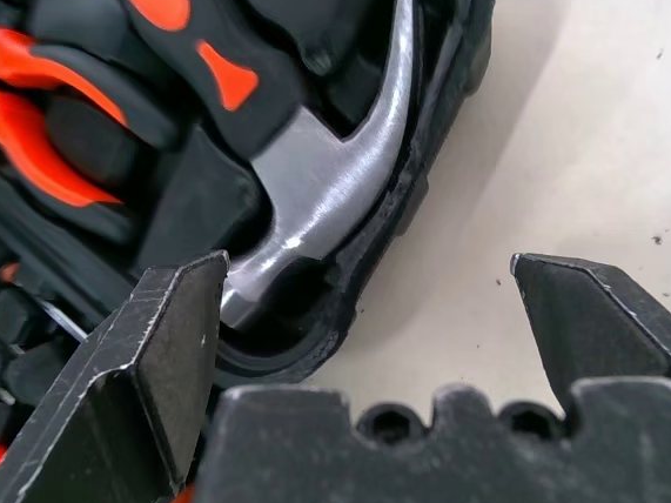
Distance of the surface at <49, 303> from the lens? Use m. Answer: 0.161
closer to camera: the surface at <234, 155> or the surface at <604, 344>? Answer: surface at <604, 344>
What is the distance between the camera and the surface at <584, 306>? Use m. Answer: 0.079
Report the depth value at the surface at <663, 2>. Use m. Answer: 0.112
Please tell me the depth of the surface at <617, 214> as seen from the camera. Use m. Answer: 0.116
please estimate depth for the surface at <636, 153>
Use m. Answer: 0.115
